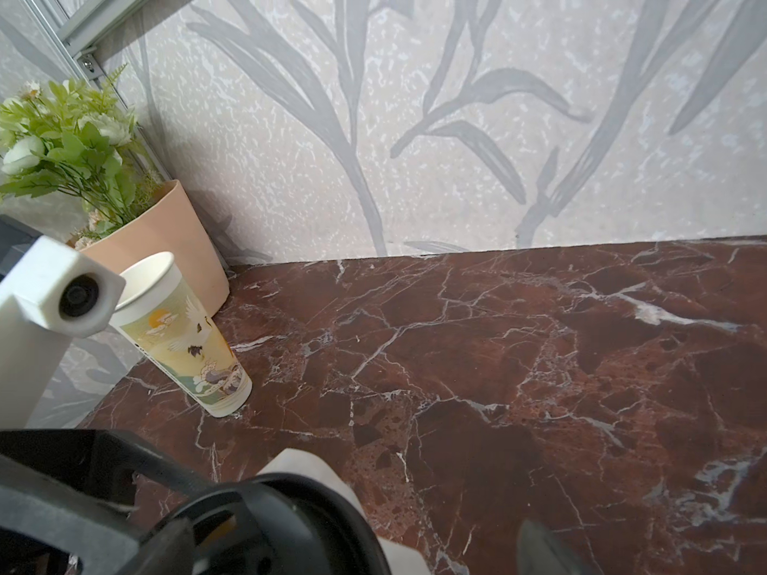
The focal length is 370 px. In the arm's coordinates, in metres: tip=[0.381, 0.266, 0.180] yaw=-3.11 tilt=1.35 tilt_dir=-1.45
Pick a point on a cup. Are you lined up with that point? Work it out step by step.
Cup: pixel (160, 317)
Going straight down, the gripper lands at: (359, 543)
Offset right in the image ≈ -0.213 m
Offset up in the image ≈ 0.227 m
Image right, in the arm's axes = (cos(yaw), sin(yaw)) = (cos(-3.11), sin(-3.11)) = (-1.000, -0.032)
Image up, in the arm's axes = (-sin(yaw), cos(yaw)) = (0.032, -1.000)
Move = offset right × image right + offset up × image up = -0.213 × (-1.000, -0.032) + 0.227 × (0.032, -1.000) = (0.220, -0.220) m
Target = tip + move = (0.381, 0.266) + (0.220, -0.220) = (0.601, 0.046) m
Length of the move = √(0.220² + (-0.220)²) = 0.311 m
Lined up (within 0.02 m)? 0.311 ≥ 0.02, so no
